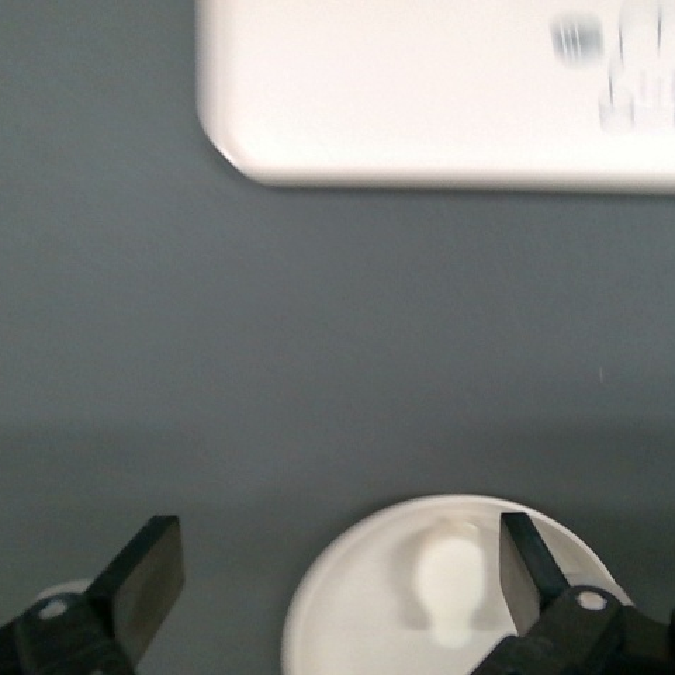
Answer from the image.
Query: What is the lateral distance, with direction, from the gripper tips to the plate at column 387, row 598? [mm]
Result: right 16 mm
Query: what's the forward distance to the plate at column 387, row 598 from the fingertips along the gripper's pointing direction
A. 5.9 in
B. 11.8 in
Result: A
